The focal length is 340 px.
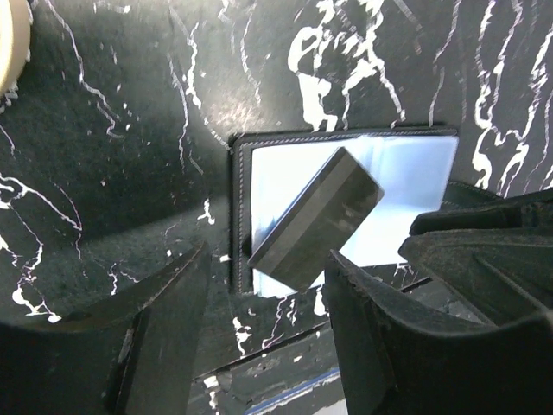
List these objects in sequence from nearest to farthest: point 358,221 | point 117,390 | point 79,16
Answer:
point 117,390
point 79,16
point 358,221

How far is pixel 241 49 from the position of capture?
15.5cm

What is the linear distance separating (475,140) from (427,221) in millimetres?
100

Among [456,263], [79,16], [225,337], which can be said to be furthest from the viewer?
[225,337]

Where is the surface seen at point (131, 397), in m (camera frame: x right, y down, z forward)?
(-0.029, 0.039, 0.071)

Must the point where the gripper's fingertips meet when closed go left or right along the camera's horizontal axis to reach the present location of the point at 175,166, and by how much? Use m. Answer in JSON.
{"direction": "left", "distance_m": 0.045}

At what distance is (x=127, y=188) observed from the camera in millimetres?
164

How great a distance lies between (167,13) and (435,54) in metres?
0.154

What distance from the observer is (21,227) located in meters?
0.153

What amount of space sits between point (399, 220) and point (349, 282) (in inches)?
6.11

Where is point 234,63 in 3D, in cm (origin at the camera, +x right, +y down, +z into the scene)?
(-1.7, -6.8, 15.7)

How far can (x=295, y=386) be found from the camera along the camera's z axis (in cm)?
30.9

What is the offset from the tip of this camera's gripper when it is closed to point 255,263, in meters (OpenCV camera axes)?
(-0.007, 0.012, 0.047)

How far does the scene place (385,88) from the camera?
19.6cm

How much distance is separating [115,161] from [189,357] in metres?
0.095

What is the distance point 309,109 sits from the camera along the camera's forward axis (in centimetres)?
18.3

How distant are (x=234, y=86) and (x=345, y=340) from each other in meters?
0.121

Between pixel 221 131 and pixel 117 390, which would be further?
pixel 221 131

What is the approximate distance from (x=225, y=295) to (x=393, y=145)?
142mm

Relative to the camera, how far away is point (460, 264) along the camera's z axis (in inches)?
6.58

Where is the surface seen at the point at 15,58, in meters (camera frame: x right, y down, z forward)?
(-0.089, -0.053, 0.116)

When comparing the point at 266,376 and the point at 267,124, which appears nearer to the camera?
the point at 267,124

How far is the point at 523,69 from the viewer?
0.234 m

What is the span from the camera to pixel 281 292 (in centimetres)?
21.6

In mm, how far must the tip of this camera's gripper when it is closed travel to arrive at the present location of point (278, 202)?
49

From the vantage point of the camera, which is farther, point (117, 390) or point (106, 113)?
point (106, 113)

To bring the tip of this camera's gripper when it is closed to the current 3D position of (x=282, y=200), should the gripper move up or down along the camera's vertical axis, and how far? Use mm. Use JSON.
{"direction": "up", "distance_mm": 24}
